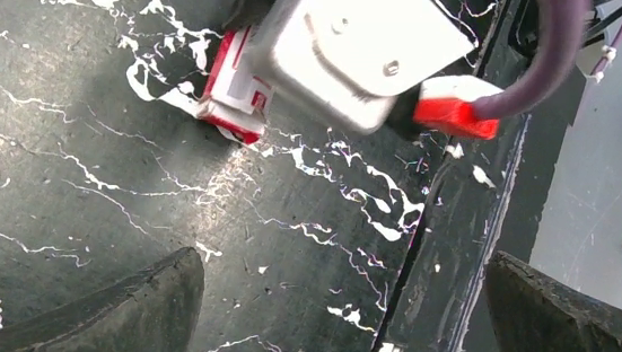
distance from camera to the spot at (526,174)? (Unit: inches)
16.8 inches
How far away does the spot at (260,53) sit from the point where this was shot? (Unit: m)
0.136 metres
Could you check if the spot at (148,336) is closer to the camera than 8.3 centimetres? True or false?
false
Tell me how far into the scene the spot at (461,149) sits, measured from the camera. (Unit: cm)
39.2 centimetres
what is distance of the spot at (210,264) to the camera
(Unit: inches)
10.9 inches
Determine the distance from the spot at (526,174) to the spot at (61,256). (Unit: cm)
36.6 centimetres
